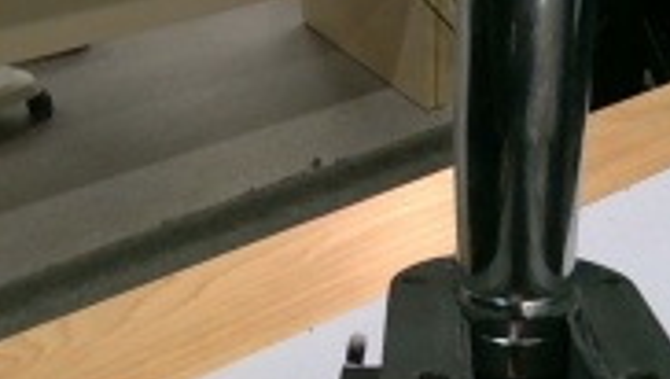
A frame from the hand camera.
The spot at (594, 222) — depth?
About 41.3 centimeters from the camera.
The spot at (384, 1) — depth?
About 177.8 centimeters from the camera.
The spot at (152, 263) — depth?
About 139.6 centimeters from the camera.
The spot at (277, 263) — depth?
About 43.2 centimeters from the camera.
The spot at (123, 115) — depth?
About 181.6 centimeters from the camera.
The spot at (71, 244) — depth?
About 145.3 centimeters from the camera.
